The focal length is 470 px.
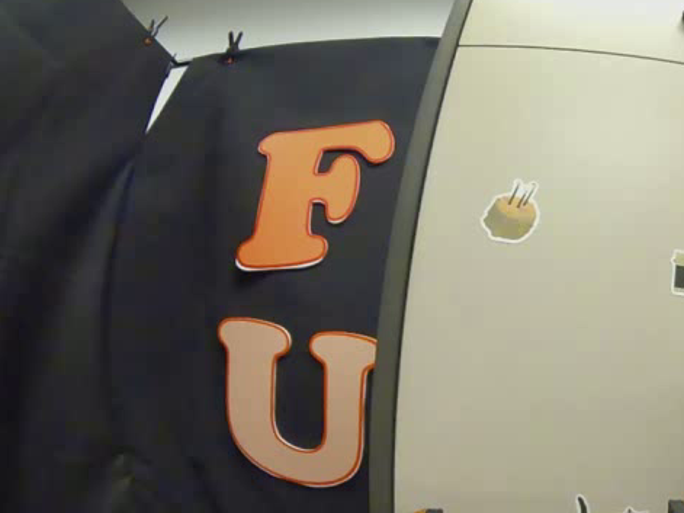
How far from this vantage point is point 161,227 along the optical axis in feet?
2.973

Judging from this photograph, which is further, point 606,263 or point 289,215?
point 289,215

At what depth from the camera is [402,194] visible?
0.338 meters

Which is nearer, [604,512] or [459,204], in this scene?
[604,512]

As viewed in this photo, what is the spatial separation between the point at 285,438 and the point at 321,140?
618mm

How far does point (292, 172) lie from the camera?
2.941ft

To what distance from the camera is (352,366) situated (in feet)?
2.443

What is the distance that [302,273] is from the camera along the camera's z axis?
2.694 feet

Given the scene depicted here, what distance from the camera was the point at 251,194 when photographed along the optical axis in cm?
90.8

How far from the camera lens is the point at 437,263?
1.024 ft

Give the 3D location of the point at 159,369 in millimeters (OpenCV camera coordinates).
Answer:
(-375, 221, 835)

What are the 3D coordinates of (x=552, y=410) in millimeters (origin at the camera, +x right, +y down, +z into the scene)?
(126, 111, 254)

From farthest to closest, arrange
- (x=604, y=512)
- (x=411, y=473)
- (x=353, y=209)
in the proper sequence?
1. (x=353, y=209)
2. (x=411, y=473)
3. (x=604, y=512)

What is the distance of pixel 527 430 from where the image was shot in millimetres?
257

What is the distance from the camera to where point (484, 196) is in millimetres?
313

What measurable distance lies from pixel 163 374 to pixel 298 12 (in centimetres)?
190.8

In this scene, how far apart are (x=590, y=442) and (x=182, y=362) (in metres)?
0.780

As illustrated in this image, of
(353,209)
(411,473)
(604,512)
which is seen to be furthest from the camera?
(353,209)

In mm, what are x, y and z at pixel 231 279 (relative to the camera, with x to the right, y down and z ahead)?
(-212, 43, 865)

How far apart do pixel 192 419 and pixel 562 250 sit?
799 mm

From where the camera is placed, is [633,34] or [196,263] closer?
[633,34]

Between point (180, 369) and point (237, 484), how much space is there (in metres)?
0.259

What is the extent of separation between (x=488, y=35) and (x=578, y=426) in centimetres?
37.6
